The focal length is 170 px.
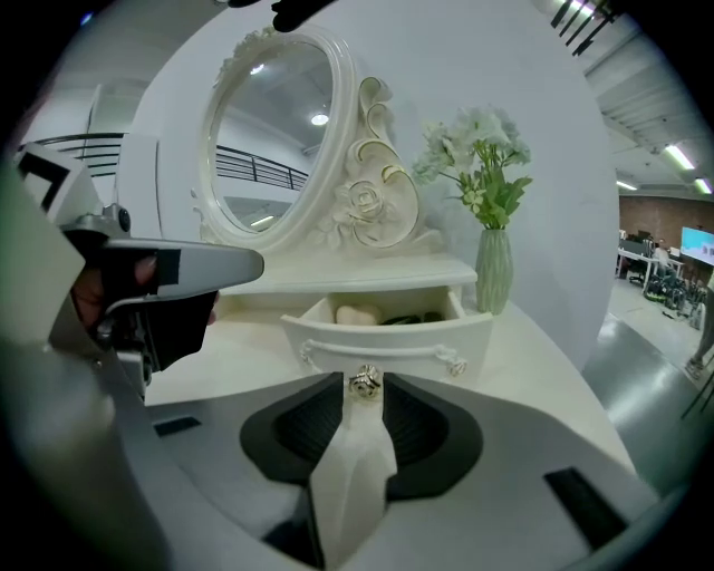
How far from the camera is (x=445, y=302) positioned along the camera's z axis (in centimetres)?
15.8

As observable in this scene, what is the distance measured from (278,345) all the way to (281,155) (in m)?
4.96

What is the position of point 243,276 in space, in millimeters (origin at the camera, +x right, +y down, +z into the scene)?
(-75, -7, 96)

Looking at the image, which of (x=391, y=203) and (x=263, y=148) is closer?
(x=391, y=203)

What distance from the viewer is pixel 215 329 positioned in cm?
31.8

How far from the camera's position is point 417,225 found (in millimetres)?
245

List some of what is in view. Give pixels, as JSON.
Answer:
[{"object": "ornate oval mirror", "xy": [275, 134]}]

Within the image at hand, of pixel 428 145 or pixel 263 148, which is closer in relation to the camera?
pixel 428 145

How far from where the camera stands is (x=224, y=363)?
210 millimetres

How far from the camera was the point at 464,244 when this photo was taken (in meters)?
0.28

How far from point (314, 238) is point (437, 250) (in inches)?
8.86

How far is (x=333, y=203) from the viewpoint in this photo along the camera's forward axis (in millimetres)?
281

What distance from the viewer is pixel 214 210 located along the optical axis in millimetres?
366

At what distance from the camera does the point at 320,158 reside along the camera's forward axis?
0.795 feet

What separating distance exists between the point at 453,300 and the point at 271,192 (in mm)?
4816

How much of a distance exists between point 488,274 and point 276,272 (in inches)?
15.52

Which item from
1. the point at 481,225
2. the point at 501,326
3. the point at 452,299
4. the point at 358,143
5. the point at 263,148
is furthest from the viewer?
the point at 263,148

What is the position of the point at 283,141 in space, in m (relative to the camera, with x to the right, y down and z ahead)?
(-1.924, -3.703, 3.264)
